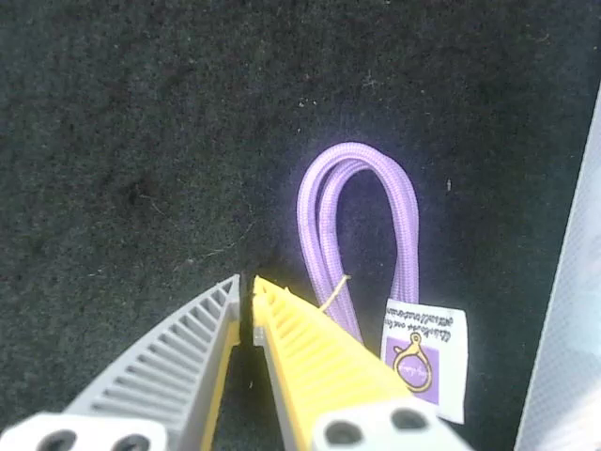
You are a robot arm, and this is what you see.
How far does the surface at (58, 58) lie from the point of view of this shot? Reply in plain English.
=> It's roughly 13.9 cm from the lens.
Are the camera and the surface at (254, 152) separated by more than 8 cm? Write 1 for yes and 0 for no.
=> 1
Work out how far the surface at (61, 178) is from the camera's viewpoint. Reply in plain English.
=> About 13.8 cm.
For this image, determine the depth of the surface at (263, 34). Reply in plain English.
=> Looks like 14.1 cm.
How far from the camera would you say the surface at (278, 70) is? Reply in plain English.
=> That's 14.1 cm.
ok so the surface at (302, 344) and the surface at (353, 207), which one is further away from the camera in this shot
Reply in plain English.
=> The surface at (353, 207) is more distant.
